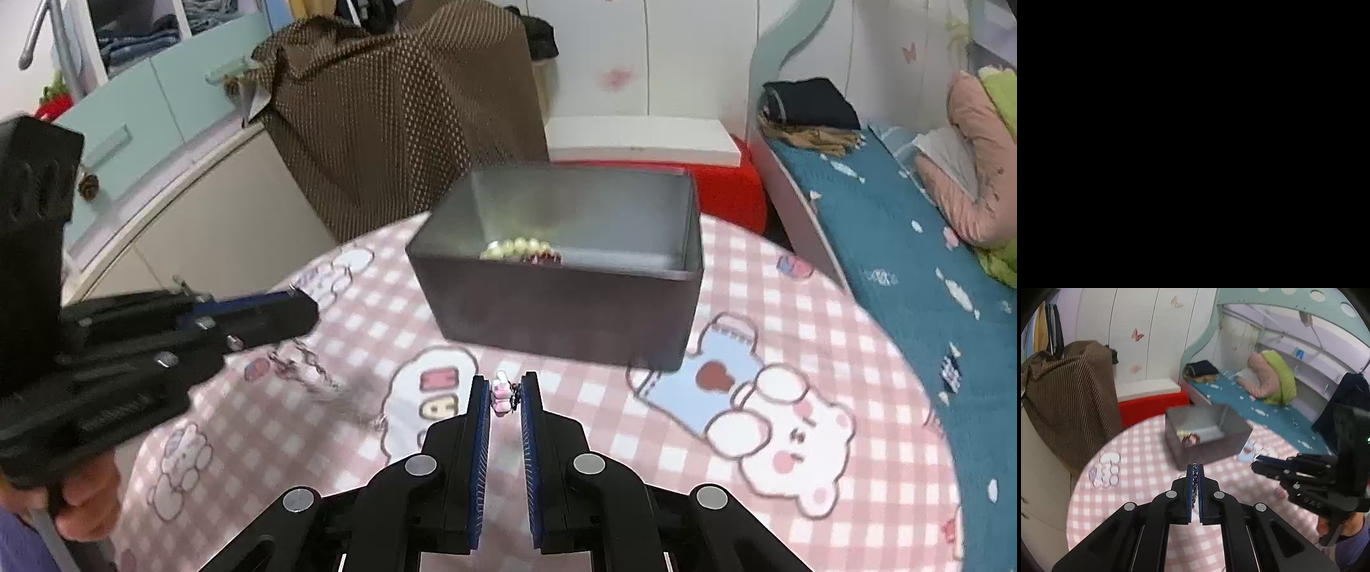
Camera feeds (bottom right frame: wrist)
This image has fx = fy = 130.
depth diff the red seat at (1151, 405) - the point at (1243, 419) (m) ... 0.897
depth diff the point at (1110, 341) - the grey metal tin at (1228, 441) (m) ... 0.610
depth diff the point at (1195, 345) - the point at (1117, 352) (m) ... 0.333
range to the point at (1112, 402) (m) ... 0.758
